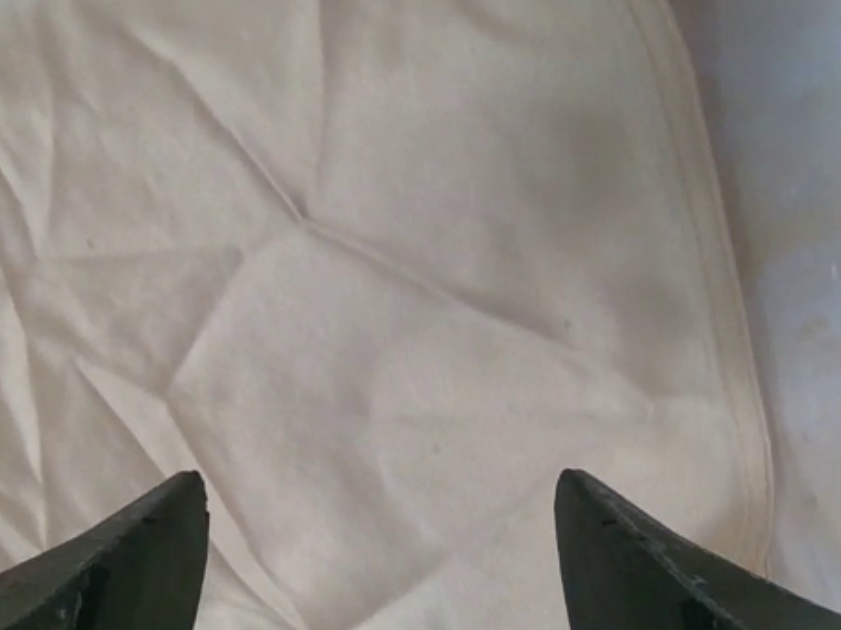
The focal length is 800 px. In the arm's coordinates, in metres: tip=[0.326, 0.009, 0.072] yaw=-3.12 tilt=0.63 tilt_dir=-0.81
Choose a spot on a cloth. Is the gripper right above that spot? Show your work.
Cloth: pixel (256, 217)
Spot straight below the gripper: (488, 374)
Gap right in the picture ~ -0.064 m
Gap up in the picture ~ 0.032 m
Picture right, in the arm's axes = (cos(yaw), sin(yaw)) = (cos(-3.12), sin(-3.12)) = (-1.000, -0.022)
Picture up, in the arm's axes = (-sin(yaw), cos(yaw)) = (0.022, -1.000)
Move = gap right * picture right + gap up * picture up = -0.064 * (-1.000, -0.022) + 0.032 * (0.022, -1.000) = (0.065, -0.031) m
Goal = tip + move = (0.326, 0.009) + (0.065, -0.031) = (0.391, -0.022) m
Length of the move = sqrt(0.065**2 + (-0.031)**2) = 0.072 m
Lined up (within 0.02 m)? 0.072 >= 0.02, so no
